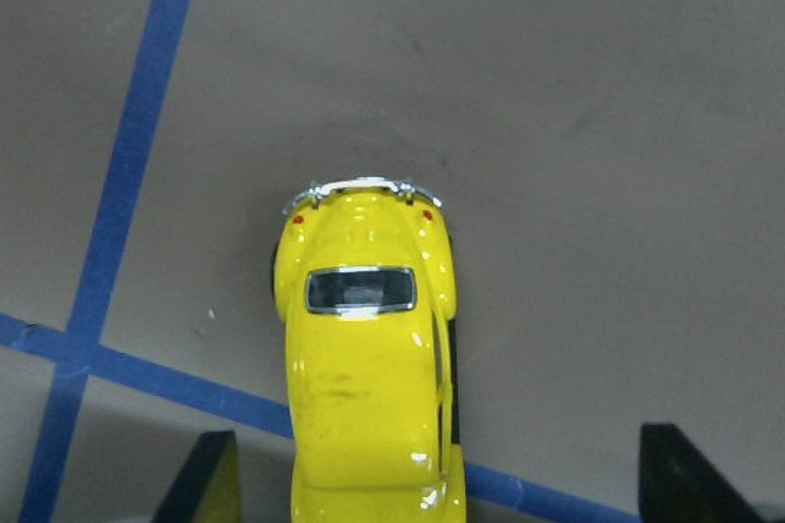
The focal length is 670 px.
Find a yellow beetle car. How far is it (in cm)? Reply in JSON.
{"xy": [363, 280], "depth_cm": 15.9}
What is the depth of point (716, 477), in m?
0.121
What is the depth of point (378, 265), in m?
0.160
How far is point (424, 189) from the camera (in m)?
0.184
